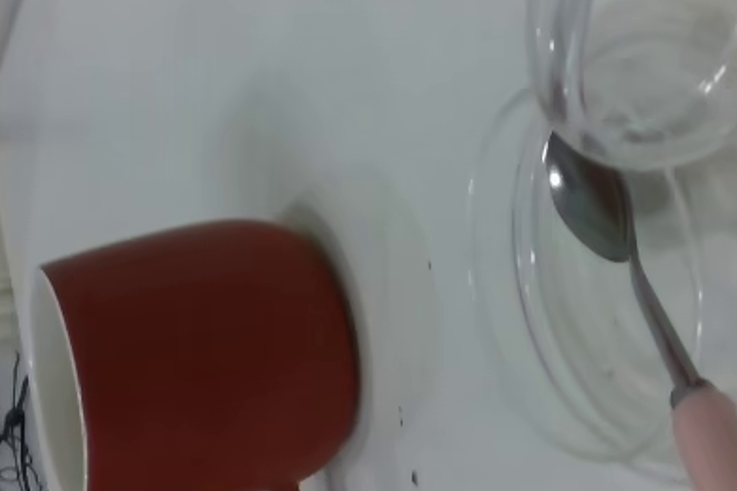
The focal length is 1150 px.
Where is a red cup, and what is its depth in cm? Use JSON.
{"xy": [197, 374], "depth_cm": 33.0}
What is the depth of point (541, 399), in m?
0.271
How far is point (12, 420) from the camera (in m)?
1.489
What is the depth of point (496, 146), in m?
0.273
